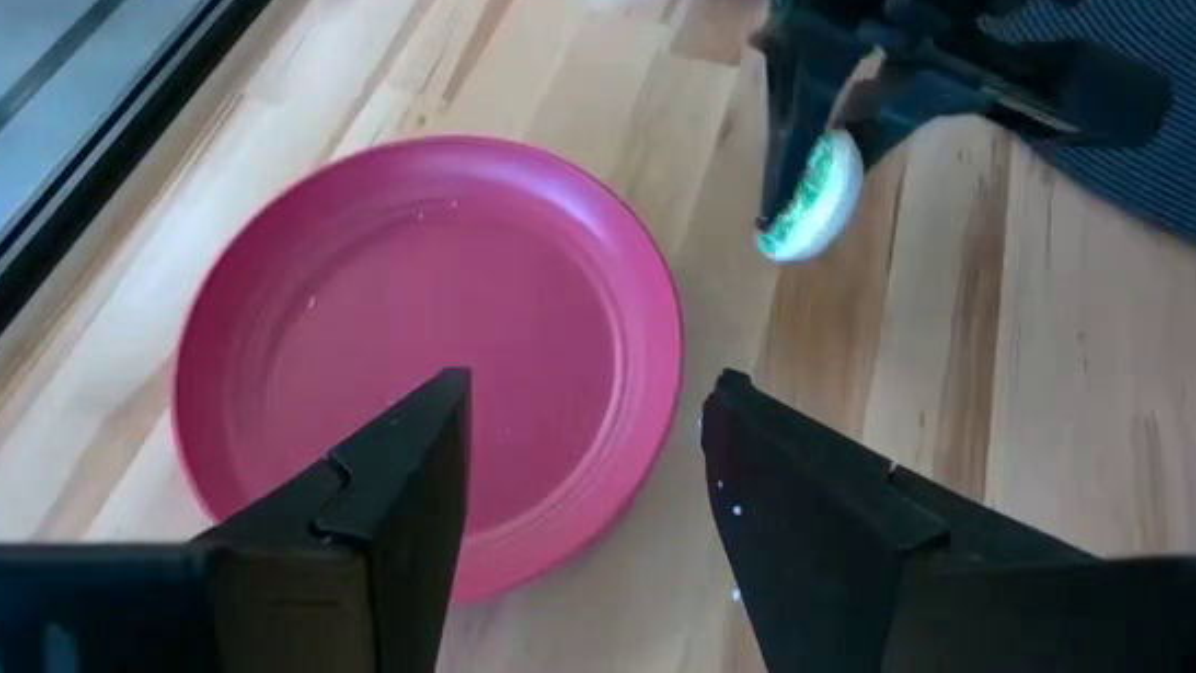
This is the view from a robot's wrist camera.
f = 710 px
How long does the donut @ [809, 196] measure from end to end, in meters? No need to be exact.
Maybe 0.05 meters.
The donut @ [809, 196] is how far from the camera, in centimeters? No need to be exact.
The donut @ [809, 196] sits about 25 centimeters away.
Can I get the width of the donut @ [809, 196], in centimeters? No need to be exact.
It measures about 2 centimeters.
